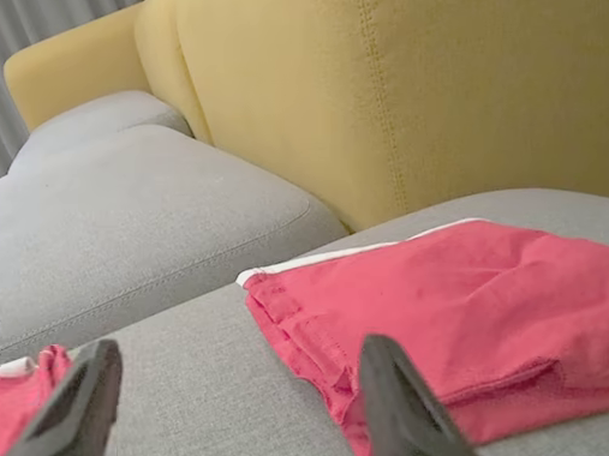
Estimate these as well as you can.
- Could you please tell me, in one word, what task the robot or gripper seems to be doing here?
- Folding
- what is distance between the surface at [413, 449] and the mustard-yellow upholstered backrest seen at [424, 9]
I need it in cm. Tell me briefly.
- approx 54.6 centimeters
- How far is the surface at [571, 378] away from the surface at [494, 47]? I need it in cm. Answer in a sentence.
- My estimate is 42.5 centimeters.
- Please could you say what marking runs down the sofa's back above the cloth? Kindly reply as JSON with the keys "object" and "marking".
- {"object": "sofa back", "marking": "stitched seam"}
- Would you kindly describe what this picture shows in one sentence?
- A gripper's two dark fingers are in front of a sofa with grey seats and a yellow back, where a pinkish-red cloth with a white edge lies folded over and part of another similar cloth shows at the lower left.
